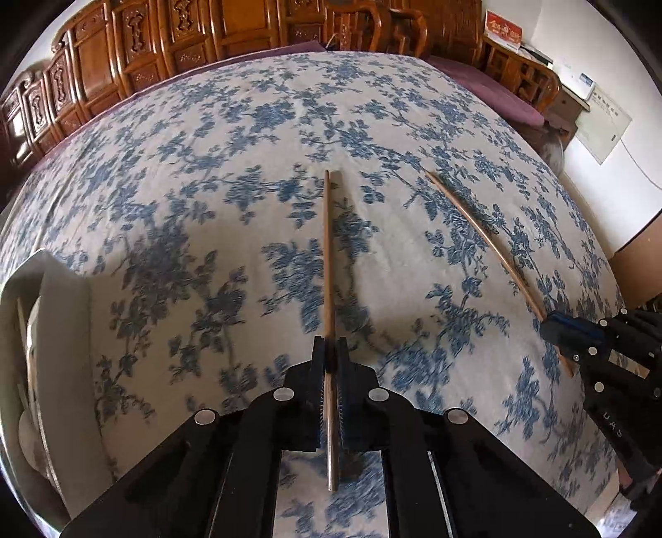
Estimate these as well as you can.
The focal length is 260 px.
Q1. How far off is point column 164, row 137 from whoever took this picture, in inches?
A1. Roughly 8.6 inches.

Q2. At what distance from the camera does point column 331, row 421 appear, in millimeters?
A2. The camera is 113 millimeters from point column 331, row 421.

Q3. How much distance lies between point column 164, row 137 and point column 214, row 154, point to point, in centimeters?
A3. It comes to 10.5 centimeters.

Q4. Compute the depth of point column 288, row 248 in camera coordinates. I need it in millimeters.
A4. It's 156 millimeters away.

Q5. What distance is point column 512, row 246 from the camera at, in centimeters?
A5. That's 16.6 centimeters.

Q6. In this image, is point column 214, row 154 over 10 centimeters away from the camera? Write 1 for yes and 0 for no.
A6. 1

